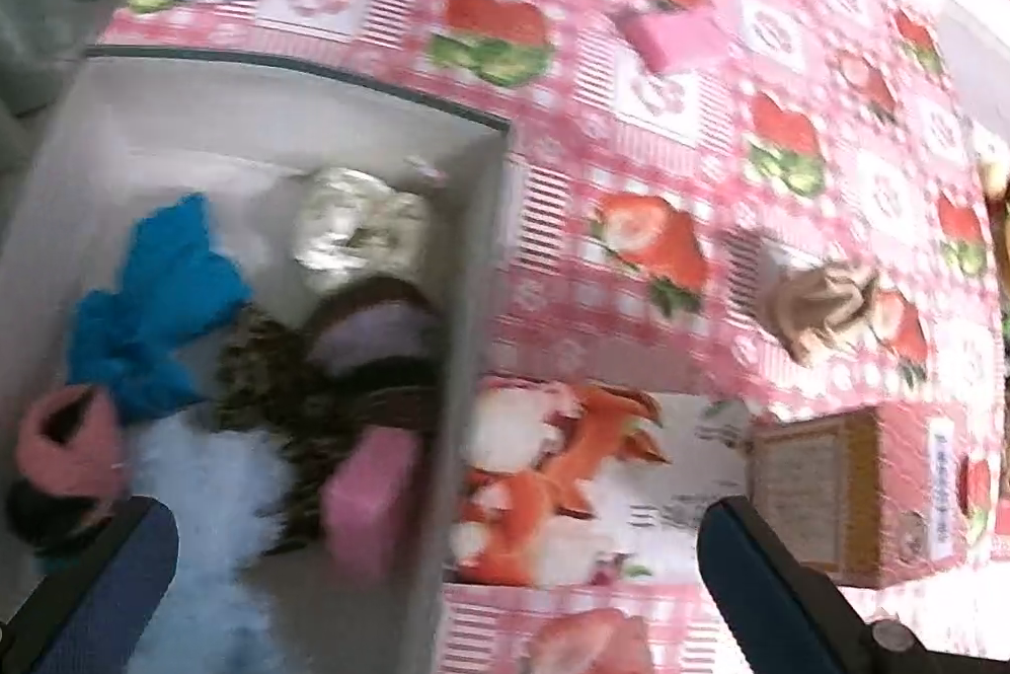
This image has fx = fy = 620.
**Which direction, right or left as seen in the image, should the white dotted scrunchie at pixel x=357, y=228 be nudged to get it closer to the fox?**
right

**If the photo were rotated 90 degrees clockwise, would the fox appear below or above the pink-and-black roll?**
below

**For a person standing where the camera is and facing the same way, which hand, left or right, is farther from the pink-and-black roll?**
right

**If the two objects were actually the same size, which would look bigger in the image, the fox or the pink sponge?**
the fox

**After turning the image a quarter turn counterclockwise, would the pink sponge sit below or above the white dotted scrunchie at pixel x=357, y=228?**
above

